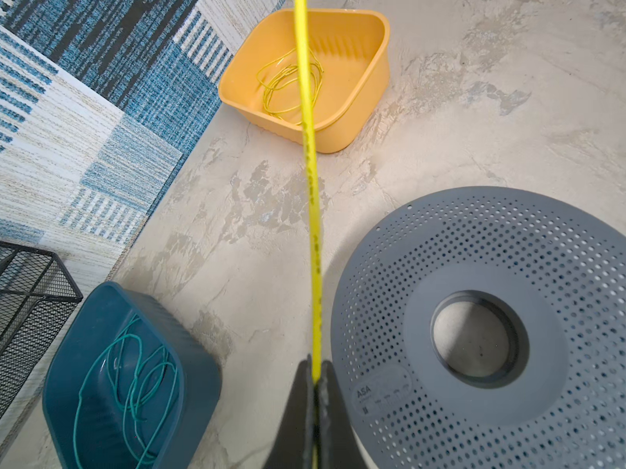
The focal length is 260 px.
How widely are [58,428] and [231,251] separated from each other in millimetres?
272

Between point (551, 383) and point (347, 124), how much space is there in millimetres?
267

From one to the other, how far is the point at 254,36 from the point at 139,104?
223 mm

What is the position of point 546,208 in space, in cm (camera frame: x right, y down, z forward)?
(15.4, -1.6, 16.9)

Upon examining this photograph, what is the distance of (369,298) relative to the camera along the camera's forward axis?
0.203 metres

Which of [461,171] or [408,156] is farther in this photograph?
[408,156]

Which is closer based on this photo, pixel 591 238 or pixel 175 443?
pixel 591 238

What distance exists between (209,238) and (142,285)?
0.144 m

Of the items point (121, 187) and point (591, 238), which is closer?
point (591, 238)

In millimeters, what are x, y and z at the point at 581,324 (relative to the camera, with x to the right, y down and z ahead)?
(154, 48, 148)

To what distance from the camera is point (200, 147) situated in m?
0.487

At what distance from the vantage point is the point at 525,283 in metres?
0.163

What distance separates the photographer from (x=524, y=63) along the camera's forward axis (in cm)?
27.1

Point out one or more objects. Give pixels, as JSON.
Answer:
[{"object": "thin yellow cable", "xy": [311, 163]}]

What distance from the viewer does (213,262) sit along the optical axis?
383mm

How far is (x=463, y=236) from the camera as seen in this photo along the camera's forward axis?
18.7 centimetres

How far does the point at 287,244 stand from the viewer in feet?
1.097

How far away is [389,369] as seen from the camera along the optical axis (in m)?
0.183
